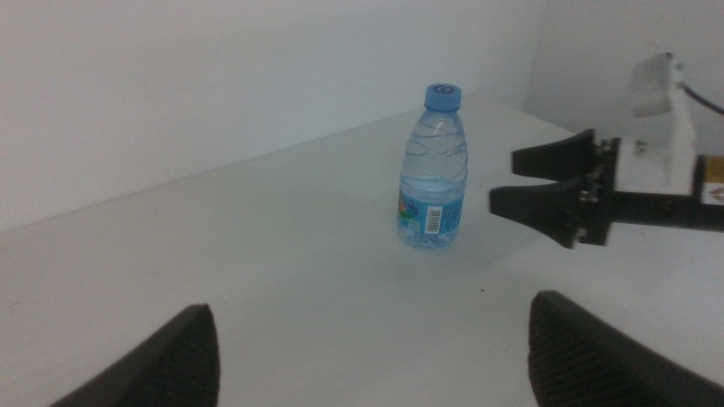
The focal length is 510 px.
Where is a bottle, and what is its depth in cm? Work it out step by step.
Location: (433, 175)
Opposite edges: (403, 162), (466, 169)
Size in pixels = √((466 - 403)² + (169 - 162)²) = 63 px
Actual size ≈ 6.0 cm
Depth = focal length × actual size / size in pixels = 510 × 6.0 / 63 = 48.6 cm
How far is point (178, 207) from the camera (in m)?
0.61
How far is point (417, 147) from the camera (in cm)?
47.7
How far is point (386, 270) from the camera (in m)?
0.51
